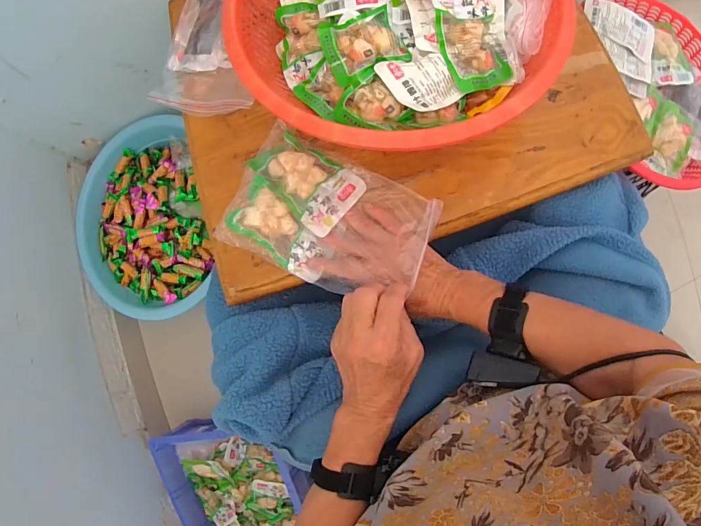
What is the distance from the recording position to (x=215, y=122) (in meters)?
0.522

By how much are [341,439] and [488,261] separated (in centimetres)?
27.3

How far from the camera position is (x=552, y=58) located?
0.342 m

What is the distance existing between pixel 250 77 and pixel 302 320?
0.955 ft

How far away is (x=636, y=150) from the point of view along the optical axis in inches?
18.02

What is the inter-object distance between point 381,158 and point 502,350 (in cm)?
25.9

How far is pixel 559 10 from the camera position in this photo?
349mm

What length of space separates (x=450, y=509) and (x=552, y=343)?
0.176 meters

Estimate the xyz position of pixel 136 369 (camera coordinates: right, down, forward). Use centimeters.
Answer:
(-58.7, 31.0, 104.0)

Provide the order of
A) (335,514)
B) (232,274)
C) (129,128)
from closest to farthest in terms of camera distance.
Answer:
(335,514), (232,274), (129,128)

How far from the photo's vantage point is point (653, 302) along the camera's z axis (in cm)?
41.4

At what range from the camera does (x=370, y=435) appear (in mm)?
377

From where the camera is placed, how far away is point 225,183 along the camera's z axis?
20.42 inches

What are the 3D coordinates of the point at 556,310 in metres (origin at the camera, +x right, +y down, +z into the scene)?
(0.192, 0.049, 0.361)

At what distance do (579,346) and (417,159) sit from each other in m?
0.283

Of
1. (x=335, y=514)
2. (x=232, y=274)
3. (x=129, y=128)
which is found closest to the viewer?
(x=335, y=514)

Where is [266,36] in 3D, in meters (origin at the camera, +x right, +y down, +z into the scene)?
(-0.106, -0.276, 0.460)

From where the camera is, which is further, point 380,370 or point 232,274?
point 232,274

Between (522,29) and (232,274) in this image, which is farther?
(232,274)

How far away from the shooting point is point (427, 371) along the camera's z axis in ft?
1.591

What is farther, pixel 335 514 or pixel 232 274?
pixel 232 274

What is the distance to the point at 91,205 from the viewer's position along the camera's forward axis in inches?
37.38

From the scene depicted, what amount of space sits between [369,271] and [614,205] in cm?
34.9
